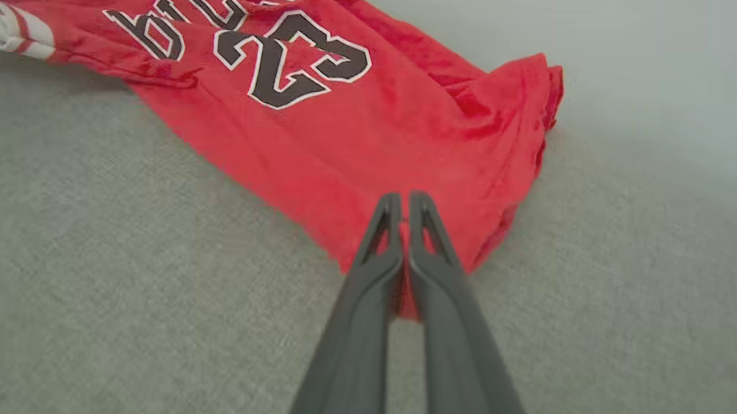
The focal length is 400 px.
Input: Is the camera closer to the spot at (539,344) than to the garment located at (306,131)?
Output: Yes.
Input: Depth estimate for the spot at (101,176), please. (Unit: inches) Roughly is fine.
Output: Approx. 9 inches.
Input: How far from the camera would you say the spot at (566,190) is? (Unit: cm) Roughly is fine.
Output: Approx. 25 centimetres.
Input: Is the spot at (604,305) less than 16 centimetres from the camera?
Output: No.
